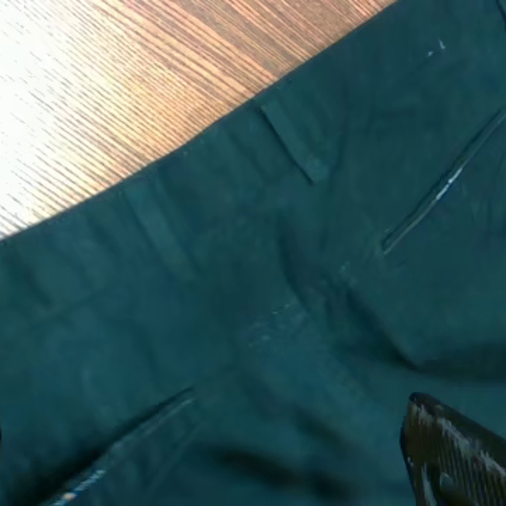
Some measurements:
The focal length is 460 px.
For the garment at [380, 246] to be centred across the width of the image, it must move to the left.
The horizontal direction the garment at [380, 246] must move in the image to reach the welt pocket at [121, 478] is left.
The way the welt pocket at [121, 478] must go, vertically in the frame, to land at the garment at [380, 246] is up.
